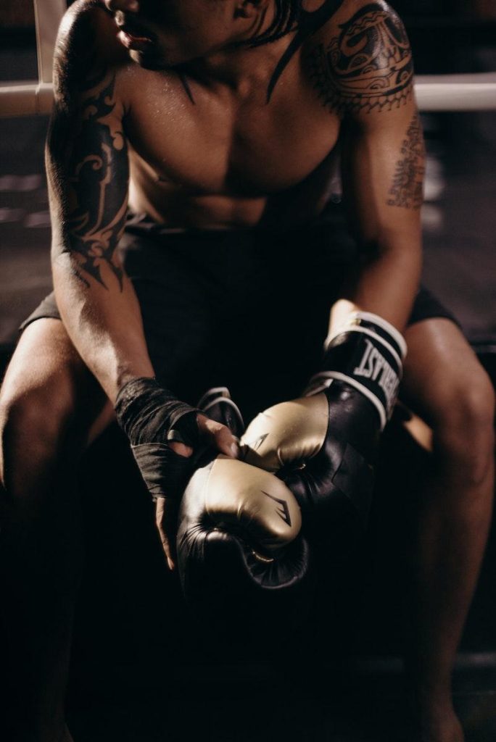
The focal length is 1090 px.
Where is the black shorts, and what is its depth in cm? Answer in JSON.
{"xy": [238, 304], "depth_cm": 144.2}
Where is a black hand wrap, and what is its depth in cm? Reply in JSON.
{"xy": [155, 431], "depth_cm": 115.0}
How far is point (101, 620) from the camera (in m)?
1.468
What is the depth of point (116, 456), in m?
1.396
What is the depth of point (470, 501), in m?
1.343
